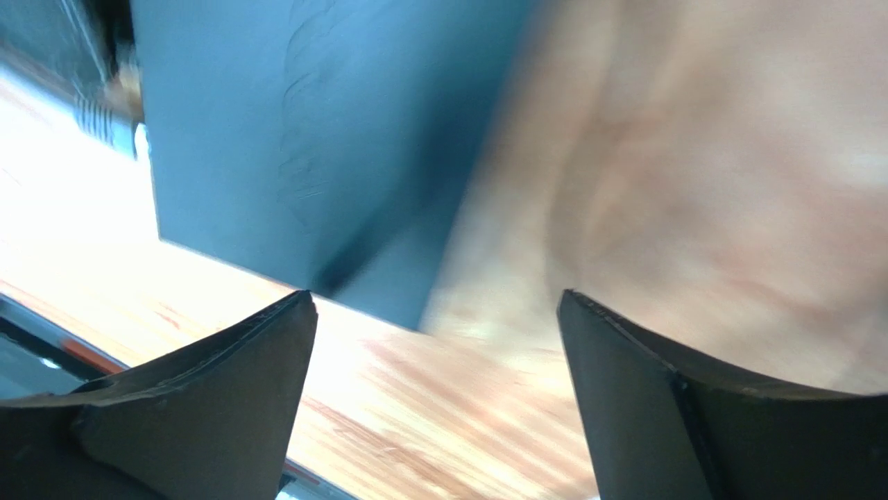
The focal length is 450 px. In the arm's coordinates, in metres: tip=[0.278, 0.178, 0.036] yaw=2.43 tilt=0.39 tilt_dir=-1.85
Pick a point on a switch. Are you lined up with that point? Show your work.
Switch: at (312, 126)
Where the gripper would land: (447, 263)
Gap right in the image ≈ -0.034 m
Gap up in the image ≈ 0.058 m
Image right, in the arm's axes = (cos(yaw), sin(yaw)) = (cos(2.43), sin(2.43)) = (-0.757, 0.653)
Image up, in the arm's axes = (-sin(yaw), cos(yaw)) = (-0.653, -0.757)
Move = gap right · image right + gap up · image up = -0.034 · (-0.757, 0.653) + 0.058 · (-0.653, -0.757) = (-0.012, -0.066) m
Target = tip + move = (0.278, 0.178) + (-0.012, -0.066) = (0.266, 0.112) m
Length of the move = √((-0.012)² + (-0.066)²) = 0.067 m
Lined up (within 0.02 m)? 0.067 ≥ 0.02, so no
